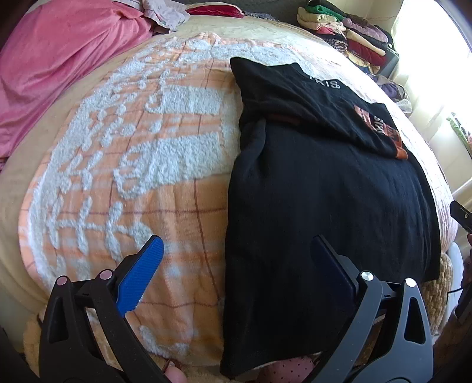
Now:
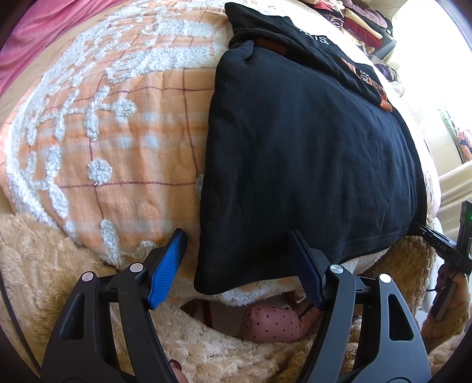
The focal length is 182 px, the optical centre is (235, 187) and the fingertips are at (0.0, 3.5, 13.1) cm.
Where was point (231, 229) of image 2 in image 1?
[247, 339]
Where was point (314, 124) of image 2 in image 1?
[329, 226]
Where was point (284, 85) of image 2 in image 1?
[298, 193]
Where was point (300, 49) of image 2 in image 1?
[315, 120]
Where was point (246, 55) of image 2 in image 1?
[259, 151]
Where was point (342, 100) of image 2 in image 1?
[358, 182]
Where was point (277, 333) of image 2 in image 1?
[292, 379]
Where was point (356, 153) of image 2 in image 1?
[369, 242]
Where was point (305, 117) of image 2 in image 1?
[320, 222]
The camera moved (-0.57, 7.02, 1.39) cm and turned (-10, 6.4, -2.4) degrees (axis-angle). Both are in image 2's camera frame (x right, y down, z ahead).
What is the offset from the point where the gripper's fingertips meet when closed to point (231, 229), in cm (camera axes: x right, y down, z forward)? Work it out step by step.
In image 1: (247, 339)
Lens distortion: too large to triangulate
Depth ≈ 10.7 cm
Right of the camera = (x - centre x) × depth / focal length = (231 - 235) × 10.7 / 182 = -0.2 cm
Down from the camera = (y - centre y) × depth / focal length = (229 - 187) × 10.7 / 182 = 2.5 cm
Offset = (right, down, depth) - fingertips = (-0.2, 2.5, 10.7) - (0.0, 3.5, 13.1) = (-0.2, -1.0, -2.4) cm
Between the fingers? maybe
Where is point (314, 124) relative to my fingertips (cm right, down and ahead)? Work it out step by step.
In image 1: (329, 226)
Lens distortion: too large to triangulate
Depth ≈ 14.2 cm
Right of the camera ≈ 6.9 cm
Down from the camera ≈ -5.6 cm
Offset = (right, down, depth) - fingertips = (6.9, -5.6, 14.2) - (0.0, 3.5, 13.1) = (6.9, -9.1, 1.1) cm
Between the fingers? no
